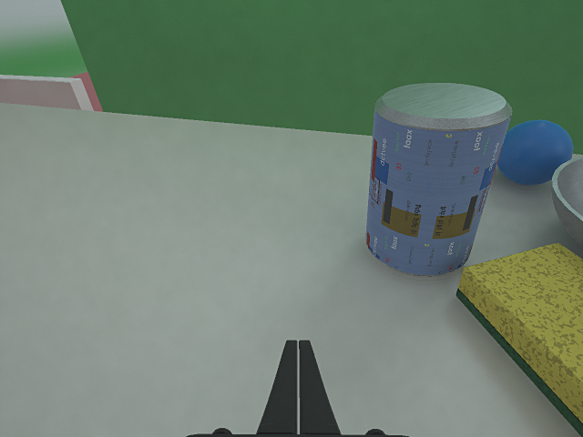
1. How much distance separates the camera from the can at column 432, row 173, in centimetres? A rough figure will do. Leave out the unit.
19
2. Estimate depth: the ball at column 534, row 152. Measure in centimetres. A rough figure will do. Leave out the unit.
29
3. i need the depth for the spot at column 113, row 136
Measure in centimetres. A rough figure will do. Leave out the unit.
50
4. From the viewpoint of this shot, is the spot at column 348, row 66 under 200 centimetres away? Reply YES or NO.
YES
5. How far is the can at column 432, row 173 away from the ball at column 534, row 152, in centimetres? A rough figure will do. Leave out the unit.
16
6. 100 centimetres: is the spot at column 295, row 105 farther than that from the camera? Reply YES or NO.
NO
